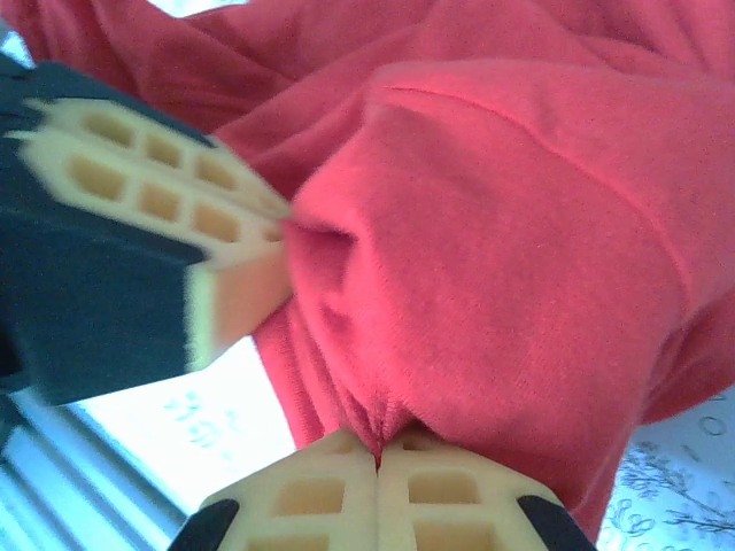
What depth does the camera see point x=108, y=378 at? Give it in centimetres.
9.9
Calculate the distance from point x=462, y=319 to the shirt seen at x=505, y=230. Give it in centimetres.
2.1
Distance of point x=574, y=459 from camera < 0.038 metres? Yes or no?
No.
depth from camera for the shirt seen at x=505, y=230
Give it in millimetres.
88
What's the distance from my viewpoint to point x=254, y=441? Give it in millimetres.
226
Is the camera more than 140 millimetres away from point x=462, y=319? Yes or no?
No.
